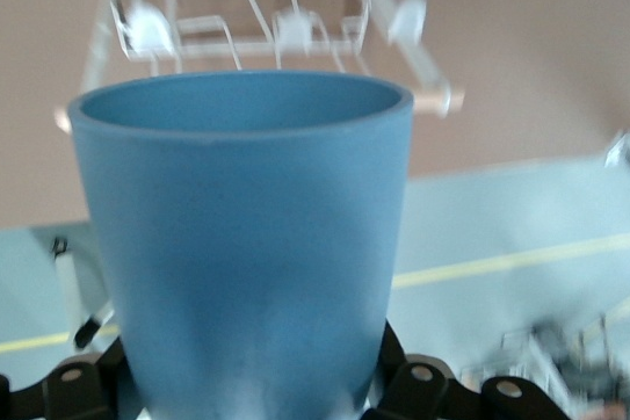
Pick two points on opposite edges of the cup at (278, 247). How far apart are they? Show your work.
Physical size ~ 7.0 cm
Edge pixels: (99, 247), (396, 247)
Size in pixels = 396 - 99 = 297 px
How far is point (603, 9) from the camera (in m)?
0.509
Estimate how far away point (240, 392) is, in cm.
10.3
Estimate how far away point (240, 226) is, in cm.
8.9
